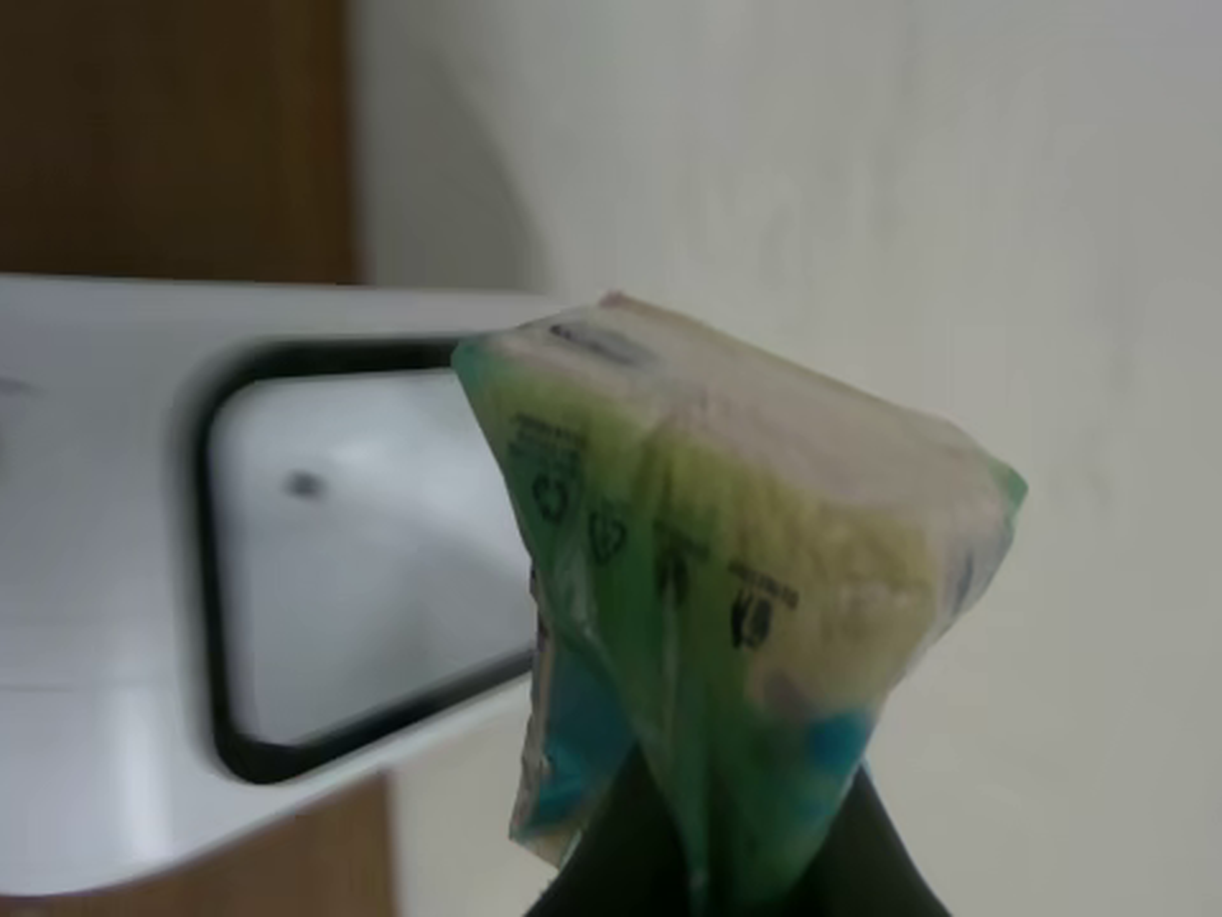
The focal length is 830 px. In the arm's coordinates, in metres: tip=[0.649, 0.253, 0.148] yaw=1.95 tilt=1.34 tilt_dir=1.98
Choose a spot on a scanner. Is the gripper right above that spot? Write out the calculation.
Scanner: at (82, 587)
Spot straight below the gripper: (137, 647)
Error right in the image ≈ -0.002 m
Error up in the image ≈ 0.011 m
Image right, in the arm's axes = (cos(yaw), sin(yaw)) = (cos(1.95), sin(1.95)) = (-0.370, 0.929)
Image up, in the arm's axes = (-sin(yaw), cos(yaw)) = (-0.929, -0.370)
Move = error right × image right + error up × image up = -0.002 × (-0.370, 0.929) + 0.011 × (-0.929, -0.370) = (-0.009, -0.006) m
Goal = tip + move = (0.649, 0.253) + (-0.009, -0.006) = (0.640, 0.247) m
Length of the move = √((-0.009)² + (-0.006)²) = 0.011 m
Lined up (within 0.02 m)? 0.011 < 0.02, so yes
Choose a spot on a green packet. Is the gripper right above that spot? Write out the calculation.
Green packet: at (731, 599)
Spot straight below the gripper: (137, 647)
Error right in the image ≈ -0.014 m (measured in the arm's xy plane; from this camera angle, the point appears right of the landing spot)
Error up in the image ≈ 0.030 m
Image right, in the arm's axes = (cos(yaw), sin(yaw)) = (cos(1.95), sin(1.95)) = (-0.370, 0.929)
Image up, in the arm's axes = (-sin(yaw), cos(yaw)) = (-0.929, -0.370)
Move = error right × image right + error up × image up = -0.014 × (-0.370, 0.929) + 0.030 × (-0.929, -0.370) = (-0.023, -0.024) m
Goal = tip + move = (0.649, 0.253) + (-0.023, -0.024) = (0.626, 0.229) m
Length of the move = √((-0.023)² + (-0.024)²) = 0.033 m
Lined up (within 0.02 m)? 0.033 ≥ 0.02, so no
